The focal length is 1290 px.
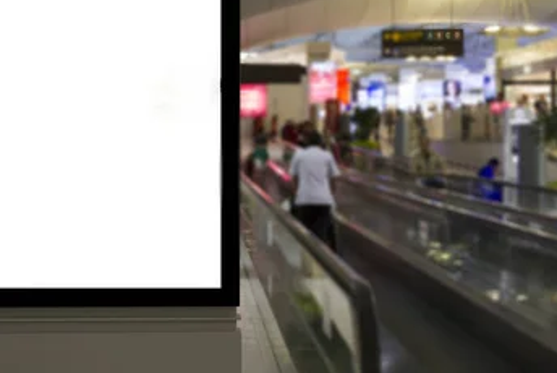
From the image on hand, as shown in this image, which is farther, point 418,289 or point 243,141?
point 243,141

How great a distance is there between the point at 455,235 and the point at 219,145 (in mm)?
9990

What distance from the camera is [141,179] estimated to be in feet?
19.1

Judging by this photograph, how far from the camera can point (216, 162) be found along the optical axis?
5.81 m

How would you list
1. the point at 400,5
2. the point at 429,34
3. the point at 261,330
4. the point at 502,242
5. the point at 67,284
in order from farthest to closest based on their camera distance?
1. the point at 400,5
2. the point at 429,34
3. the point at 502,242
4. the point at 261,330
5. the point at 67,284

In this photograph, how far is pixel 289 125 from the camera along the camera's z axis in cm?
3984

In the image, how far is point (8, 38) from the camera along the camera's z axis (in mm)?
5774

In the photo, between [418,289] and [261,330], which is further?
[418,289]

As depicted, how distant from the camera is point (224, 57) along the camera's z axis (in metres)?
5.78

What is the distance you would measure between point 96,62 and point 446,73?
54.5 meters

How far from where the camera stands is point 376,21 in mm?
57039

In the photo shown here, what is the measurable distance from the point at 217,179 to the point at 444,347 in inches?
228

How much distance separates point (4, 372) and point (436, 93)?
5850 centimetres

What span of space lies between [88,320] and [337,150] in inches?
1311

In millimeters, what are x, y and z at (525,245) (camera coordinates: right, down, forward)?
(2319, 555, 12078)

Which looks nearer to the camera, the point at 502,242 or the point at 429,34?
the point at 502,242

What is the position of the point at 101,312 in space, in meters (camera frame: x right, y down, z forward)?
(-0.79, 0.56, 5.80)

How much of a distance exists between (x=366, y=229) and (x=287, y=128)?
814 inches

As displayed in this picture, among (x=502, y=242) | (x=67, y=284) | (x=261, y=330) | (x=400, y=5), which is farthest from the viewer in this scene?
(x=400, y=5)

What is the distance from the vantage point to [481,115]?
47.2 m

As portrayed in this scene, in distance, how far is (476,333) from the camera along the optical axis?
37.7 feet

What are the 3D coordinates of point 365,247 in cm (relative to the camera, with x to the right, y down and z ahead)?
(125, 87, 1853)

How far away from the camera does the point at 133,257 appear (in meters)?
5.77
